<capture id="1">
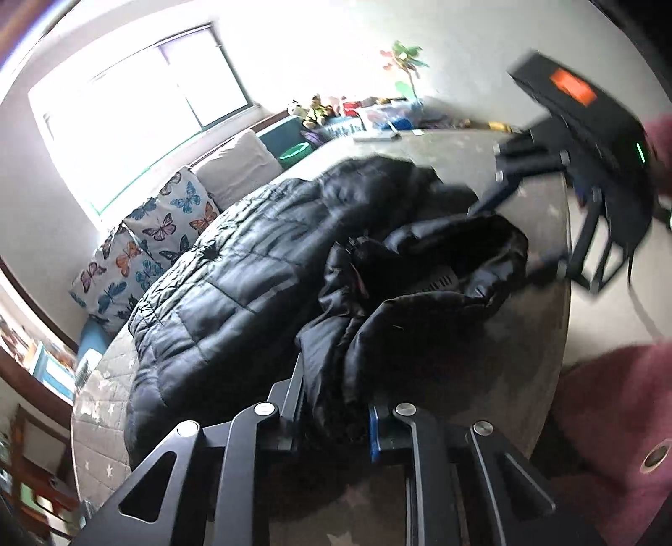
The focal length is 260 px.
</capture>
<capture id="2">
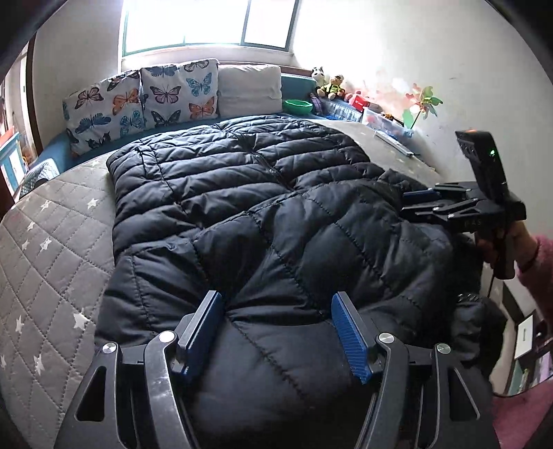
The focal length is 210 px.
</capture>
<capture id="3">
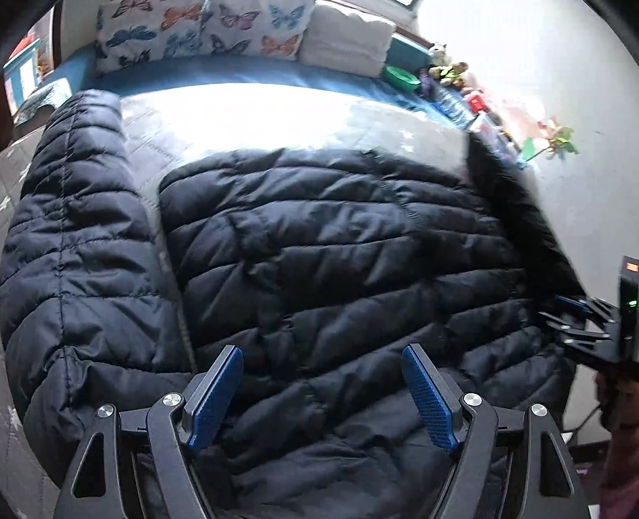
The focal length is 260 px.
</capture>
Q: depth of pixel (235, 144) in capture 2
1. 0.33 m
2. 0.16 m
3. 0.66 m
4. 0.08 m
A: 1. 0.33 m
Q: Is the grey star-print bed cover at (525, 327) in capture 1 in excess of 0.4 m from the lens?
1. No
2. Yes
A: 1. No
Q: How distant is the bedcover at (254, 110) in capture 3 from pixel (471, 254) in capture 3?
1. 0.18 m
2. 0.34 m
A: 2. 0.34 m
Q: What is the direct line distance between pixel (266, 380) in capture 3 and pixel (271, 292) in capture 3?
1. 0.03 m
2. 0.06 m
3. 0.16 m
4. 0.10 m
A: 2. 0.06 m
